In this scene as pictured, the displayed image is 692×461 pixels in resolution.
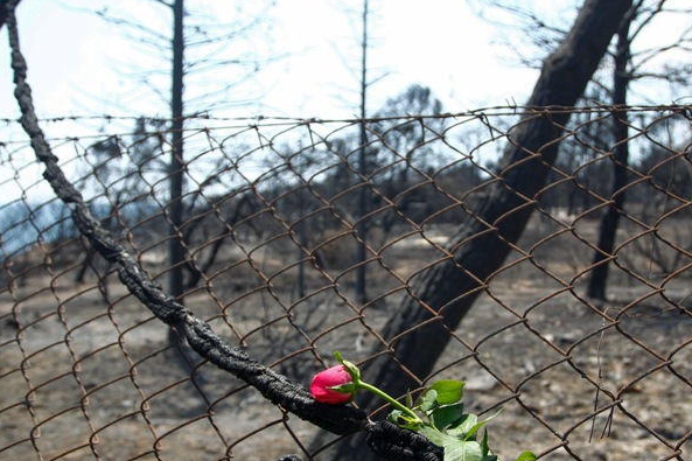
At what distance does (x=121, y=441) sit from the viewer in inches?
173

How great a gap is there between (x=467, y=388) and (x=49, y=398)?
3637mm

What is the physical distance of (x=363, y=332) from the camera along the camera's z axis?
7511 mm

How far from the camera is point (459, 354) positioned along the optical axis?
6.34 m

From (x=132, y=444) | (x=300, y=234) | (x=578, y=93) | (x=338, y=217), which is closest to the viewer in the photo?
(x=338, y=217)

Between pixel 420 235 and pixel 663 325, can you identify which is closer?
pixel 420 235

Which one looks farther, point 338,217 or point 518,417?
point 518,417

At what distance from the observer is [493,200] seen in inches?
119

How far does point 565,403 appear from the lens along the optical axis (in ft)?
15.5

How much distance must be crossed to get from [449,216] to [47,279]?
37.4 ft

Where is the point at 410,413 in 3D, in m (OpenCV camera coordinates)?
(0.10, 0.30, 1.02)

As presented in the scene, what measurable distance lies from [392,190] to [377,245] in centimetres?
320

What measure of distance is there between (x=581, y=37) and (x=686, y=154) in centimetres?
200

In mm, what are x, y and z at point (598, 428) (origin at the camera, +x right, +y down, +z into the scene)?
(1649, 1298, 4079)

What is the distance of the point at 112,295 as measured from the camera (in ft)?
38.8

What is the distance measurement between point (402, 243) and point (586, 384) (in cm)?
1142

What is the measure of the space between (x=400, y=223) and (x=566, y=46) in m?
10.0

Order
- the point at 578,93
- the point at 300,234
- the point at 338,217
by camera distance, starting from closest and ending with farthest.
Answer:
the point at 338,217, the point at 578,93, the point at 300,234

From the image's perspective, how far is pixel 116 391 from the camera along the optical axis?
6.00 m

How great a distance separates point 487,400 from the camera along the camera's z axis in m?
4.78

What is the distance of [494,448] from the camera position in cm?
399

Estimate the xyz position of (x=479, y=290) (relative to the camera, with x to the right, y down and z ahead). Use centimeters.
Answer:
(29, 13, 138)

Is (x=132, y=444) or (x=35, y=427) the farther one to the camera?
(x=132, y=444)
